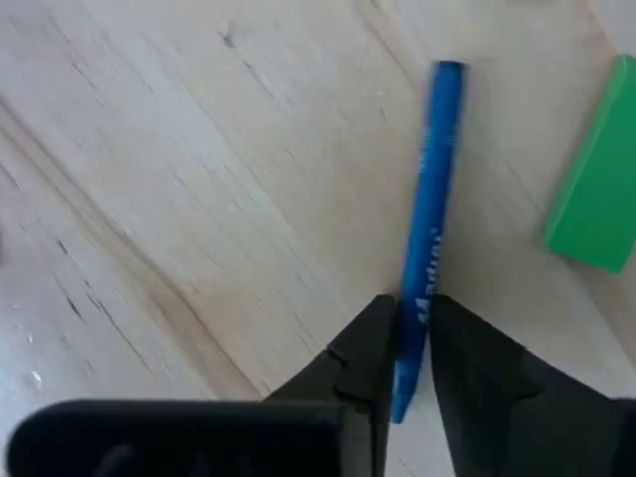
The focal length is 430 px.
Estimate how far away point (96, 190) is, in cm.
10.2
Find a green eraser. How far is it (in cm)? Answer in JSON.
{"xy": [622, 163], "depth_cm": 9.6}
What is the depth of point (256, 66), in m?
0.098
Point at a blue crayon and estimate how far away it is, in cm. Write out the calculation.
Pixel: (429, 199)
Opposite edges: (397, 423), (451, 60)
Span in the image = sqrt((451 - 397)**2 + (423 - 60)**2) = 367 px
Actual span ~ 8.4 cm
Depth = focal length * actual span / span in the image = 430 * 8.4 / 367 = 9.8 cm
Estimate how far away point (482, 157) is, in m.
0.100
